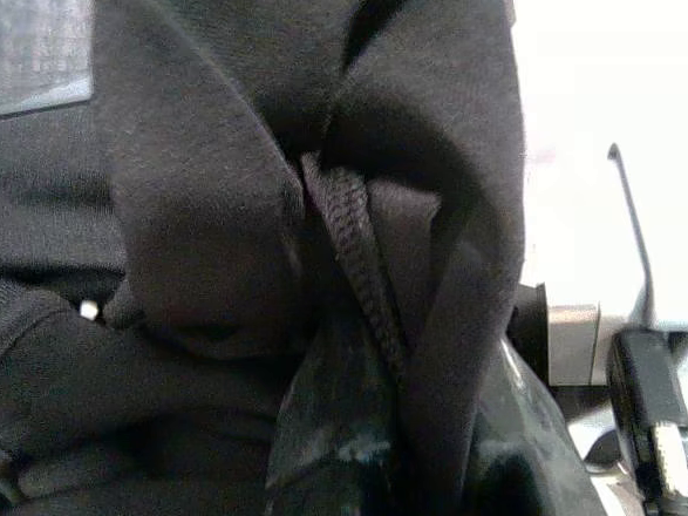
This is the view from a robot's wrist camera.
more distant: pixel 655,488 or pixel 152,498: Pixel 152,498
3D distance between pixel 673,270 and pixel 588,367: 0.9 inches
deeper object, pixel 184,371 vs pixel 193,53: Pixel 184,371
pixel 45,299 → pixel 152,498 length: 1.8 inches
